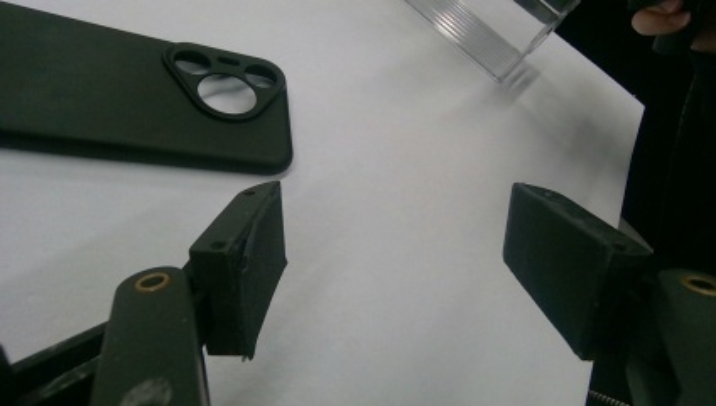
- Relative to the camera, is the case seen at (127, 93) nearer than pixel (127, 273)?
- no
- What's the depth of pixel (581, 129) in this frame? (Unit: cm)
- 37.2cm
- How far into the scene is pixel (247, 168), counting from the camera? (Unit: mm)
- 177mm
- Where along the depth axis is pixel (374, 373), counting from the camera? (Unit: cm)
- 15.5cm
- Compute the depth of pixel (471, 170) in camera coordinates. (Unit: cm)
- 26.0cm
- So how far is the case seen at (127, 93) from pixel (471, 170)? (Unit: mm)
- 210mm
